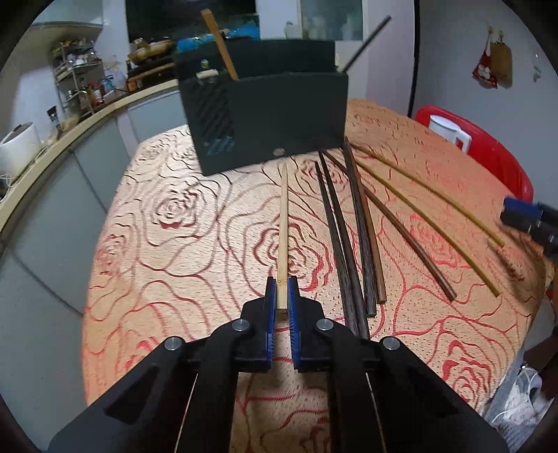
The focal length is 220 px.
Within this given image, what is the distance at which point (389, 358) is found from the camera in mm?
55

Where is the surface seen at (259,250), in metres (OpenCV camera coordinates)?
(-0.015, 0.016, 0.176)

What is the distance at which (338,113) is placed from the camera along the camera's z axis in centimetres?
25.3

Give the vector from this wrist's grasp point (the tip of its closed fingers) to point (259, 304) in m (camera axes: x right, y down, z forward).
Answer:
(-0.008, -0.001, -0.036)

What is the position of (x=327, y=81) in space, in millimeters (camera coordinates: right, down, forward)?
(61, -185, 214)

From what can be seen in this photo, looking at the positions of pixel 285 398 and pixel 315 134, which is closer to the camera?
pixel 285 398

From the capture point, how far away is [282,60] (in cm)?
21.5

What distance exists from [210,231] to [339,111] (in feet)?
0.74

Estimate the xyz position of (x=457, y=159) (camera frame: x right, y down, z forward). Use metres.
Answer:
(0.342, -0.137, 0.287)

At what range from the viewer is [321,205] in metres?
0.21

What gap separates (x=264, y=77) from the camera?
193 millimetres

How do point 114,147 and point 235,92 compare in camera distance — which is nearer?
point 235,92

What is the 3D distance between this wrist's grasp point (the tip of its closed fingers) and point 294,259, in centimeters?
4.2

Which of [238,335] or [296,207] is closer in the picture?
[238,335]

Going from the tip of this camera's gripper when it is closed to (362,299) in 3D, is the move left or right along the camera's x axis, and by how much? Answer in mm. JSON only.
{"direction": "right", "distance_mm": 59}

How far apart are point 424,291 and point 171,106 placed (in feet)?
3.80

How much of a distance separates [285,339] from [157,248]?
0.473ft

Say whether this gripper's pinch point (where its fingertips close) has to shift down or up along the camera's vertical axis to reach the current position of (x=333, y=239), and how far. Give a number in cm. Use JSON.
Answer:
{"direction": "up", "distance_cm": 2.8}

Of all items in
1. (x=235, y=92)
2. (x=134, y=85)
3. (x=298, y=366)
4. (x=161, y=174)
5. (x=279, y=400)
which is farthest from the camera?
(x=134, y=85)

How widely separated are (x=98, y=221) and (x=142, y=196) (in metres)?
0.59

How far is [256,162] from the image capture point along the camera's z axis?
0.893ft

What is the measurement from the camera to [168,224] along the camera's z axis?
0.676ft

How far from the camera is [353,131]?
34.6 centimetres

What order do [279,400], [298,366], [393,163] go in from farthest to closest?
[393,163] → [279,400] → [298,366]

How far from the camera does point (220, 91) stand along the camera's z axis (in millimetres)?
191

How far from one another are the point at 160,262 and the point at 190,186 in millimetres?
115

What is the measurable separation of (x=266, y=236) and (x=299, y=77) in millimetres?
186
